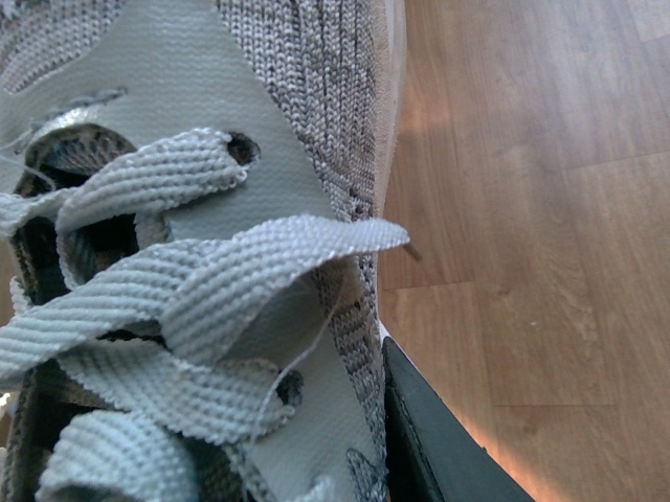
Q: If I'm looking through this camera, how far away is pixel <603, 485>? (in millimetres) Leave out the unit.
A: 397
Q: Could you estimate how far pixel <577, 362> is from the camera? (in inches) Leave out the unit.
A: 17.0
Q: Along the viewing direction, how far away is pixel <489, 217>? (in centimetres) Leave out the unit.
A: 49.5
